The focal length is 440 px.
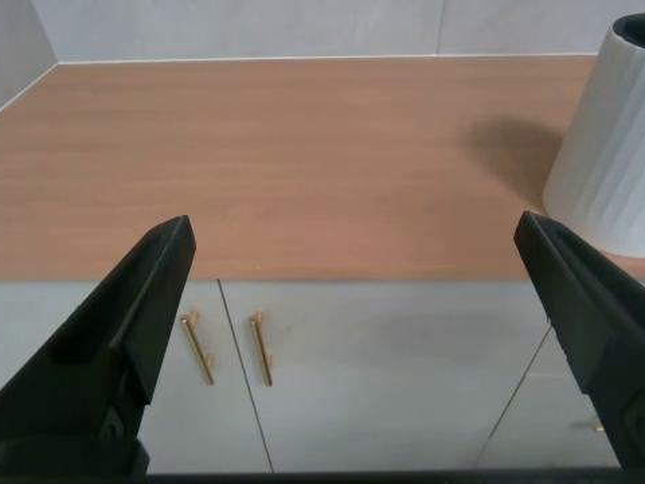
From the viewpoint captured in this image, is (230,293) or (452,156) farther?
(452,156)

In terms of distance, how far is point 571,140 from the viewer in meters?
0.445

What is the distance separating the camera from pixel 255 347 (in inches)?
21.30

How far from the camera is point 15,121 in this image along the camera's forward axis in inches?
28.70

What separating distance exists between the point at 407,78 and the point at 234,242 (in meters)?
0.531

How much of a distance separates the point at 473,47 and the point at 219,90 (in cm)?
52.4

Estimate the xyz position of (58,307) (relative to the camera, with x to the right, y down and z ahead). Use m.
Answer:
(-0.313, 0.077, 0.509)

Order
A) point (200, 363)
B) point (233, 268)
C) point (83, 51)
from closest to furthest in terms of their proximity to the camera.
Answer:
1. point (233, 268)
2. point (200, 363)
3. point (83, 51)

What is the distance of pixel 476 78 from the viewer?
2.718 feet

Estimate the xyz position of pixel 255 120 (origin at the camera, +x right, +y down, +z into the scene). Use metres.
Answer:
(-0.109, -0.197, 0.708)

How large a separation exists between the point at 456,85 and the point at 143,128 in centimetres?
55.6

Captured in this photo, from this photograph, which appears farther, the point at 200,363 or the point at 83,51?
the point at 83,51

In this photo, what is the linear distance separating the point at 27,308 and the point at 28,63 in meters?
0.559

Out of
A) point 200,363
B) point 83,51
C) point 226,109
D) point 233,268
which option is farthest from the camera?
point 83,51

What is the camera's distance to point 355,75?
0.843m

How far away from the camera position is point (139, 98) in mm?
781

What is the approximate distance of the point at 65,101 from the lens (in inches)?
30.82

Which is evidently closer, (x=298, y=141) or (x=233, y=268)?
(x=233, y=268)

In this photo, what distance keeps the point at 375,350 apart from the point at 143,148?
44.5 centimetres

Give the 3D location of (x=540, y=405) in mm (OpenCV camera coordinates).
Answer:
(360, 270, 706)

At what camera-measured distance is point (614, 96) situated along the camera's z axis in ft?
1.249

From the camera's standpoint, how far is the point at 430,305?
19.66 inches

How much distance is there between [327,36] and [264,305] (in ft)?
2.047
